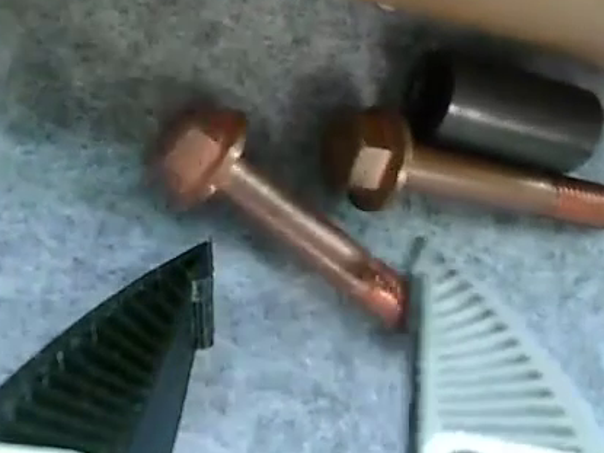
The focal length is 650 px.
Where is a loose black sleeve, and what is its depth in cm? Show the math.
Location: (510, 112)
Opposite edges: (408, 87), (602, 134)
Apparent span = sqrt((602 - 408)^2 + (134 - 87)^2) = 200 px
Physical span ≈ 3.6 cm
Depth = focal length * physical span / apparent span = 650 * 3.6 / 200 = 11.7 cm
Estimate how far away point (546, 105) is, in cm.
12.0
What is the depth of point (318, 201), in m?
0.13
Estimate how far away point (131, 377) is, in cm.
9.4
